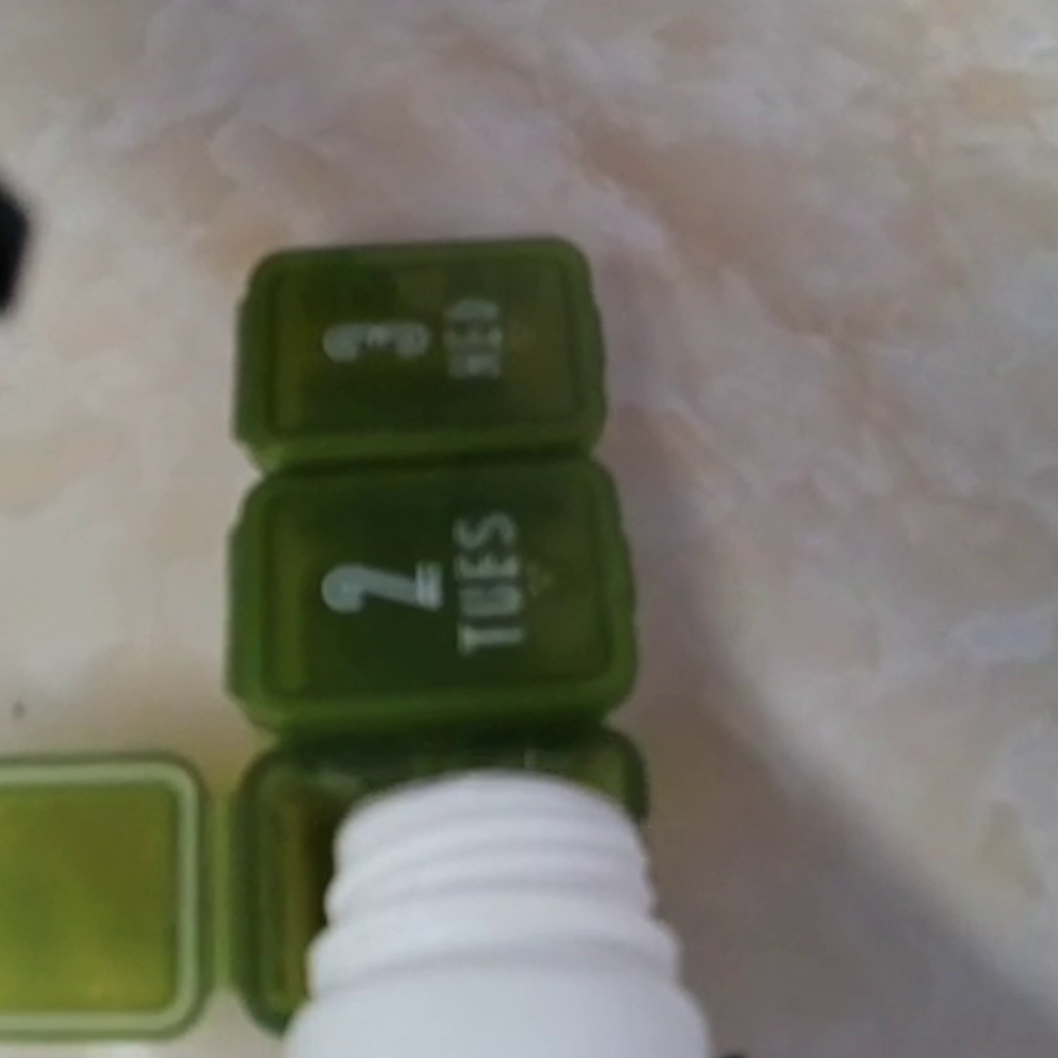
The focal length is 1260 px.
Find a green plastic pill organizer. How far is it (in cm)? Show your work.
Pixel: (433, 347)
Endpoints: (240, 362), (602, 342)
Apparent size = sqrt((602 - 240)**2 + (362 - 342)**2) = 363 px
Real size ~ 4.1 cm
Distance from the camera = focal length * real size / apparent size = 1260 * 4.1 / 363 = 14.2 cm
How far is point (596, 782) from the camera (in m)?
0.12
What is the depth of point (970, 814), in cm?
13.9
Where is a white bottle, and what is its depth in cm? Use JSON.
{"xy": [495, 940], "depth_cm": 8.4}
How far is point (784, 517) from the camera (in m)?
0.16
